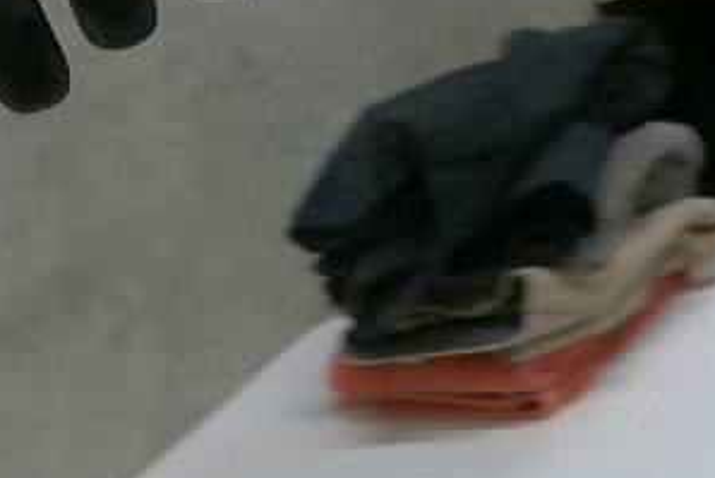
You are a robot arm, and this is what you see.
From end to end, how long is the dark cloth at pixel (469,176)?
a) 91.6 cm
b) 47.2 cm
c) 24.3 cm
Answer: c)
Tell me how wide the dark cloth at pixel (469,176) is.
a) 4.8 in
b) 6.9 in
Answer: a)
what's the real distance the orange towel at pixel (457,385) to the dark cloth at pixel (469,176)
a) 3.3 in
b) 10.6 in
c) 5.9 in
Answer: c)
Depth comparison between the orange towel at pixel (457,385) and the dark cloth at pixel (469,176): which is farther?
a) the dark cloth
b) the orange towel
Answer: b)
